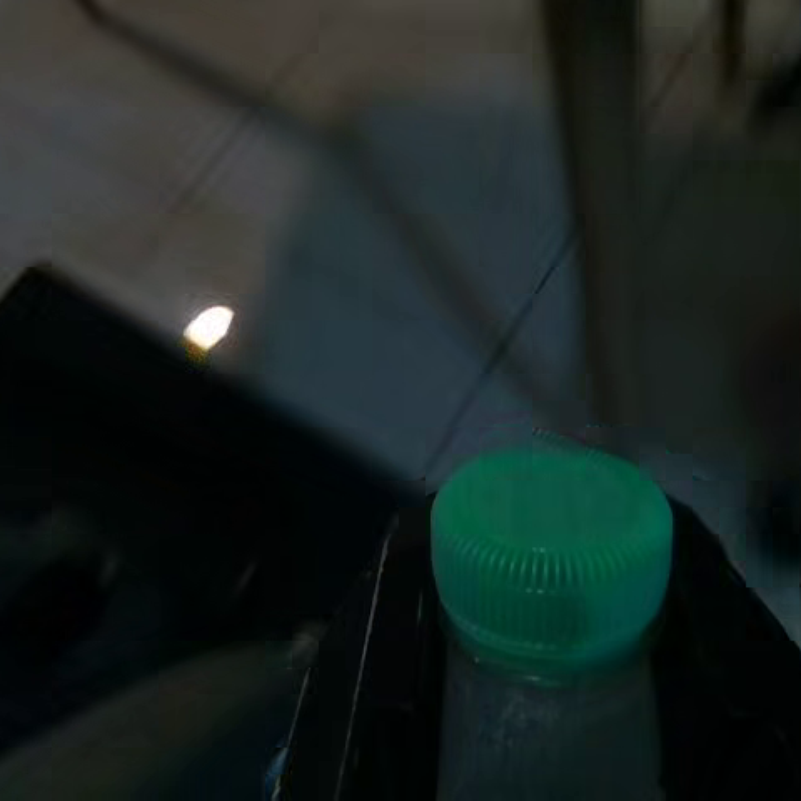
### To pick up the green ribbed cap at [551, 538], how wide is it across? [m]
0.024 m

